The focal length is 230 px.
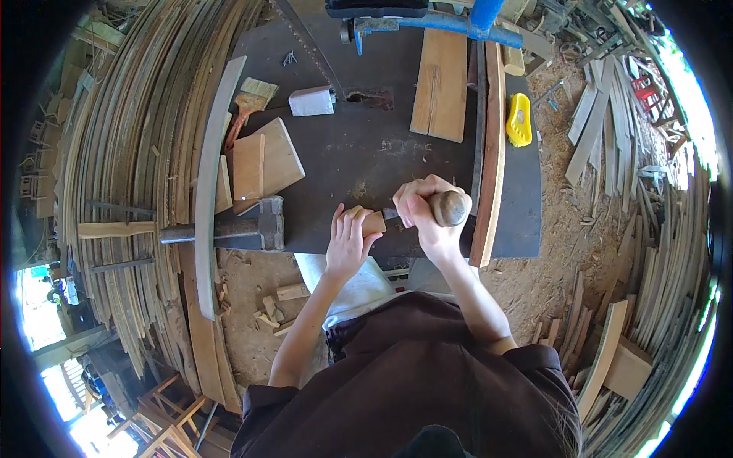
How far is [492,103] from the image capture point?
36.9 cm

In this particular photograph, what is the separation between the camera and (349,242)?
40.9cm

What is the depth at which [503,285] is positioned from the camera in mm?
1176

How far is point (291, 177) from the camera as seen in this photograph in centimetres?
43.2

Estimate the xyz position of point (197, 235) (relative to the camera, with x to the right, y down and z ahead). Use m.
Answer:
(-0.365, 0.007, 0.394)

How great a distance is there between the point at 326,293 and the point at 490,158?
15.59 inches

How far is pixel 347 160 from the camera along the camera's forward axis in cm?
44.0

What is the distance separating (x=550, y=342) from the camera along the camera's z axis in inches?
43.12

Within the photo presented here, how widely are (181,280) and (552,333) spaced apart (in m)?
2.53

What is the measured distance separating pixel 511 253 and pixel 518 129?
26.7cm

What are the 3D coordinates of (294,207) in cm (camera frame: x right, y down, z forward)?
(-15.4, -5.1, 45.4)

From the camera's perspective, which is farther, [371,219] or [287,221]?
[287,221]

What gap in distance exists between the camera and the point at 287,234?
45.7 cm

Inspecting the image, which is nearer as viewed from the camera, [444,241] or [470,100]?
[444,241]

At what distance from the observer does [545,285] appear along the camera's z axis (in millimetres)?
1154

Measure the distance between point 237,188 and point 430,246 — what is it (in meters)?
0.39

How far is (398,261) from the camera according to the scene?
0.77m

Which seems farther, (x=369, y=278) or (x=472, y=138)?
(x=369, y=278)

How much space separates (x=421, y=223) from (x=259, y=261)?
1231mm

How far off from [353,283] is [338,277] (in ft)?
0.21

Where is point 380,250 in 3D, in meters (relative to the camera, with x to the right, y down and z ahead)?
(0.033, 0.058, 0.783)
